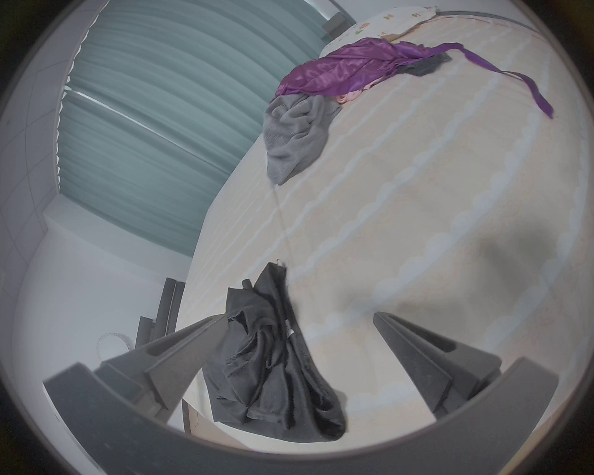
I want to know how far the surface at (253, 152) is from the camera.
87.8 centimeters
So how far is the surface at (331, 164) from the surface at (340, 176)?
4.1 centimeters
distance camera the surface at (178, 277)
198.6 centimeters
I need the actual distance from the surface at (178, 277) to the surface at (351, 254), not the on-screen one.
262.2 centimeters
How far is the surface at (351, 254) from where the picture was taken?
16.0 centimeters
